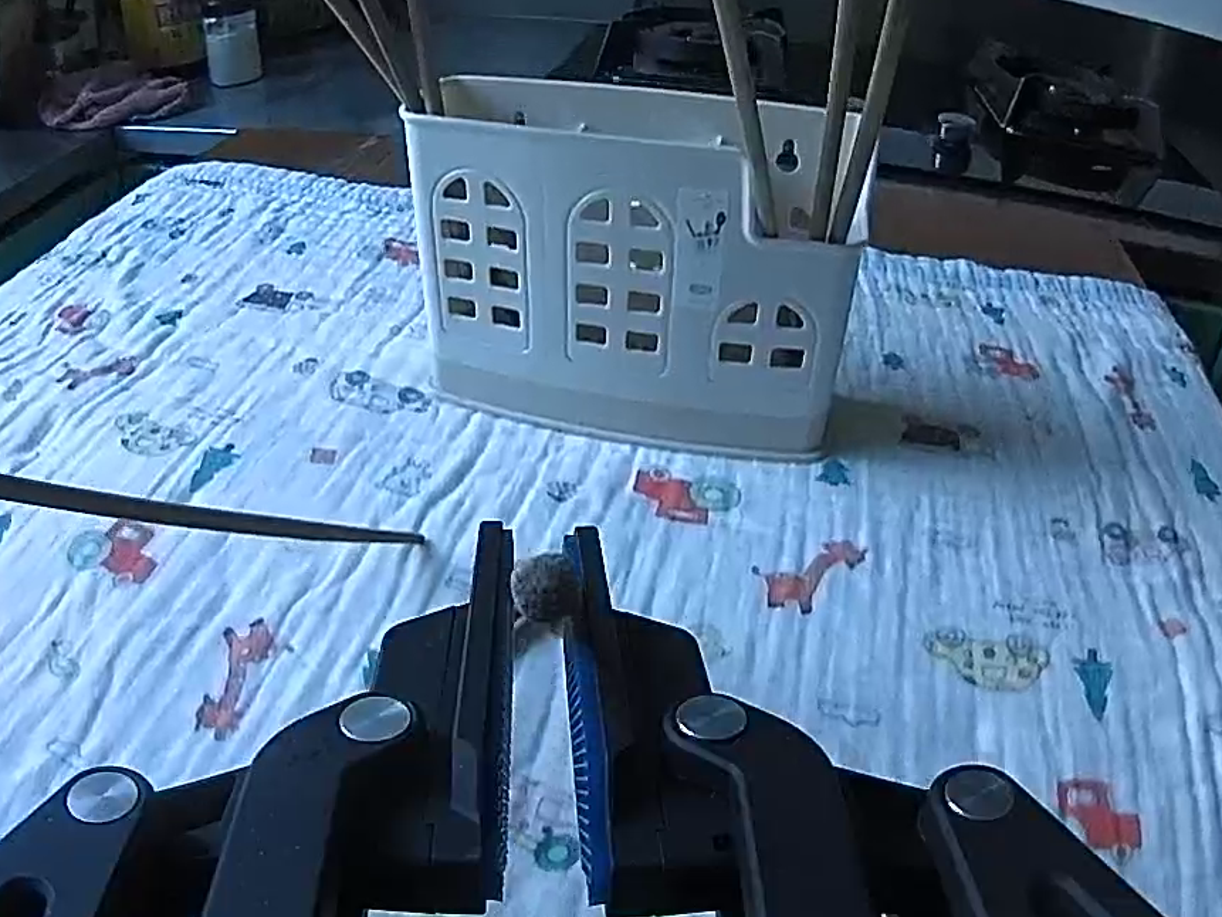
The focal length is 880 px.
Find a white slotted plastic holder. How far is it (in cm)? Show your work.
Position in the image: (602, 273)
Opposite edges: (418, 236), (853, 291)
Size in pixels = √((853 - 418)² + (291 - 236)²) = 438 px
Physical size ≈ 18.6 cm
Depth = focal length · physical size / size in pixels = 880 · 18.6 / 438 = 37.4 cm
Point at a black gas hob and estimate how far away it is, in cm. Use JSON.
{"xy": [1028, 125], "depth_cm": 79.2}
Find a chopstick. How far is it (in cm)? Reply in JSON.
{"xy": [737, 61], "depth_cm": 26.2}
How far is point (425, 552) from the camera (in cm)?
33.1
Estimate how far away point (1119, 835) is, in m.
0.200
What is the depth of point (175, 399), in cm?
42.1
